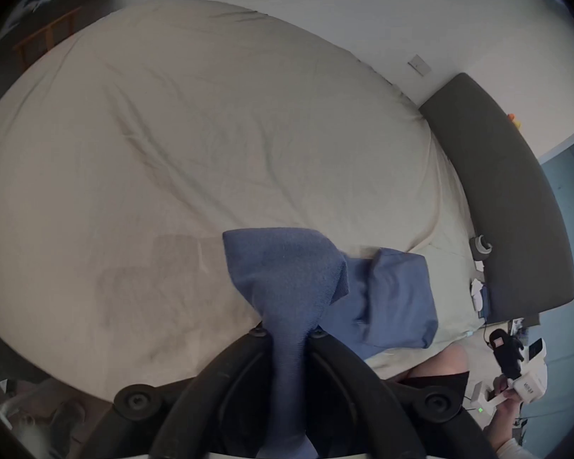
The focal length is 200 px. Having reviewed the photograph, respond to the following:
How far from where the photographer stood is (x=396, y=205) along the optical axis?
40.6 centimetres

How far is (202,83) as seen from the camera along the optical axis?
0.323 m

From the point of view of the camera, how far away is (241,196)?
0.264 m

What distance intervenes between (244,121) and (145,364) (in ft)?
1.261

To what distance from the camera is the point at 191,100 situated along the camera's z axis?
0.295 m

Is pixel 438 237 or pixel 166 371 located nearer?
pixel 166 371

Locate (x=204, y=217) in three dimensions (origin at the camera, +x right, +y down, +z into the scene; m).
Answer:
(-0.100, -0.015, 0.233)

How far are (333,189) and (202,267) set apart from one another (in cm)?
24.4

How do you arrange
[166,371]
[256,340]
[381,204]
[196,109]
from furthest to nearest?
[381,204] > [196,109] > [166,371] > [256,340]

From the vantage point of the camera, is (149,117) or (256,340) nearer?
(256,340)

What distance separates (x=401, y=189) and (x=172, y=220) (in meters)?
0.485

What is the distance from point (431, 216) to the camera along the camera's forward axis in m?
0.463

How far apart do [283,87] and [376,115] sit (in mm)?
348

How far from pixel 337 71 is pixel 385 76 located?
0.691 metres

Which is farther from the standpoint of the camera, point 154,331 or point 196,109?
point 196,109

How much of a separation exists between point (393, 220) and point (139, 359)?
0.469m

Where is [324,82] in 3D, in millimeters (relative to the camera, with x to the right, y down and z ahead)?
(117, -467, 525)

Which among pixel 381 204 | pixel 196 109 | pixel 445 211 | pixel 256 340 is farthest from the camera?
pixel 445 211

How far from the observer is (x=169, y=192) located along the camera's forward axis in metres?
0.225

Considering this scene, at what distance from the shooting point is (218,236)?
0.760ft

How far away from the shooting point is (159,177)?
0.225 meters

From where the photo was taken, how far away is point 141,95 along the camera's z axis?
0.257 metres

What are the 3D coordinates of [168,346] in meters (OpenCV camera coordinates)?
(-0.125, 0.123, 0.166)
